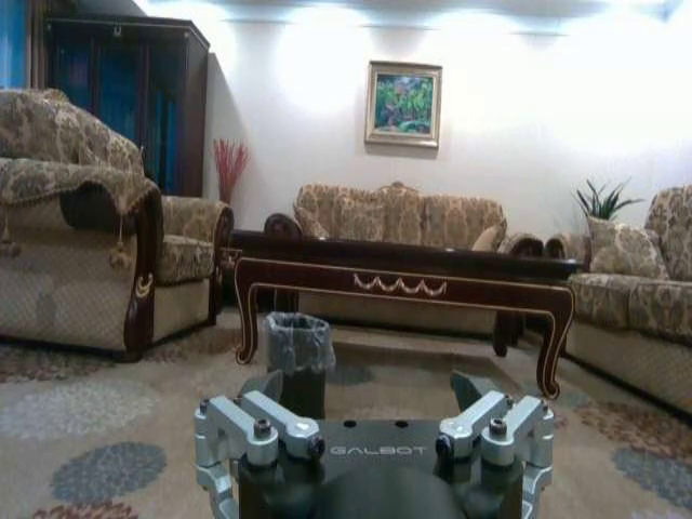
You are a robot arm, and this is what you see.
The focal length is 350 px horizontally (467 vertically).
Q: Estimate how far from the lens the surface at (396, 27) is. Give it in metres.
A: Close to 3.659 metres.
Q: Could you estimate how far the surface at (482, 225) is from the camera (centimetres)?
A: 332.3 centimetres from the camera.
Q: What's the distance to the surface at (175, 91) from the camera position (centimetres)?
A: 348.3 centimetres, roughly.
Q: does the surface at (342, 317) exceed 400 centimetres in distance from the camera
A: No
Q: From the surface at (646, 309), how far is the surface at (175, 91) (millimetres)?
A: Roughly 3924 millimetres in a straight line.
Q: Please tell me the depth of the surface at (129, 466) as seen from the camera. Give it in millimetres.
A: 919 millimetres.
